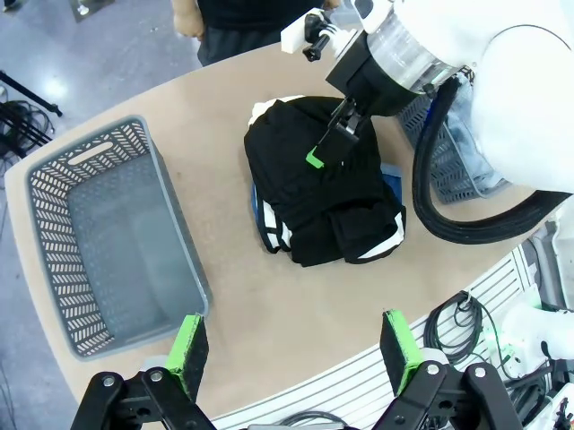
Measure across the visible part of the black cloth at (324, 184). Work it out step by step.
True size ~ 25.7 cm
Edge pixels: (293, 100), (353, 262)
Size in pixels = sqrt((353 - 293)**2 + (262 - 100)**2) = 173 px
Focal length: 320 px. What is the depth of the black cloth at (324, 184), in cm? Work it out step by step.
Distance = focal length * true size / size in pixels = 320 * 25.7 / 173 = 47.5 cm
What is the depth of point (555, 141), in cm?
13.7
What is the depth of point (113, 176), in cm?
51.6
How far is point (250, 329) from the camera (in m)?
0.507
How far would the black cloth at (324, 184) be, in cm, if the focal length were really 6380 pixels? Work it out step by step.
Distance = focal length * true size / size in pixels = 6380 * 25.7 / 173 = 947.8 cm
